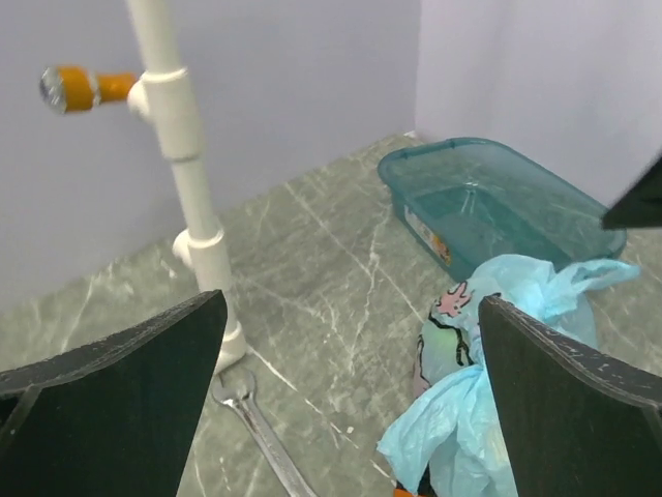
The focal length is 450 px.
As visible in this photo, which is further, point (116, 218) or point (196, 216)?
point (116, 218)

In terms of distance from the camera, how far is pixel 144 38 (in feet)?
1.062

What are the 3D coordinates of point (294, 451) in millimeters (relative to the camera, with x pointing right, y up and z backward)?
(-35, -200, -441)

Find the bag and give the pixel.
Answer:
(521, 285)

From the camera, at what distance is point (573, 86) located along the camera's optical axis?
731mm

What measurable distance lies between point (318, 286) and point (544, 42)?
1.870 ft

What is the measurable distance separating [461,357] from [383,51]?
0.679m

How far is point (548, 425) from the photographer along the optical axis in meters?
0.090

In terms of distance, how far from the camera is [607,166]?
74.1 cm

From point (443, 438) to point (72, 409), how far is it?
306 millimetres

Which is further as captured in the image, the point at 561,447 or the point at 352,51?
the point at 352,51

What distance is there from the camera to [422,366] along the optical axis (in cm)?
45.0

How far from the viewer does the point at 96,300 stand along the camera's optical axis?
2.058 feet

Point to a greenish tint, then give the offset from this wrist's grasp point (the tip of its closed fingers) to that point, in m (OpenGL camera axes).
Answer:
[441,352], offset (0.103, -0.085, -0.286)

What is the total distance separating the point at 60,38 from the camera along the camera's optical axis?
0.541 metres

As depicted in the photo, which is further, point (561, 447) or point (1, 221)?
point (1, 221)

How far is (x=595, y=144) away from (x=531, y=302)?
1.610 feet

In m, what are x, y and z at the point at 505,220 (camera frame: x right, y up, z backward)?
(0.293, 0.048, -0.726)

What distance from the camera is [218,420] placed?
1.550ft
